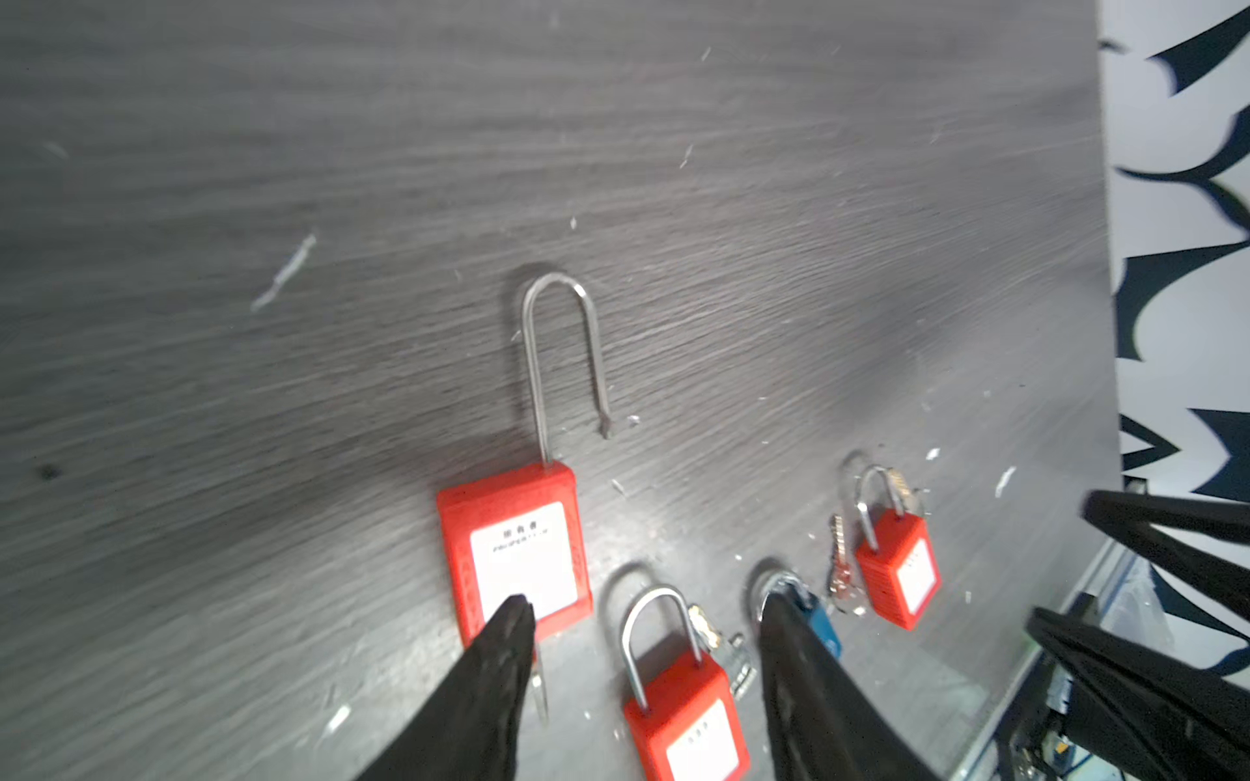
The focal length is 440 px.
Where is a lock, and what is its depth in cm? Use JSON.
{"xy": [679, 711], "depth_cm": 16.3}
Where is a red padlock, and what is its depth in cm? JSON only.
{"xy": [514, 543], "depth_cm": 12.8}
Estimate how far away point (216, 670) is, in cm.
11.0
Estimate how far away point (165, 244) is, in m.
0.10
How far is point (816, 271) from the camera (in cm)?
22.2
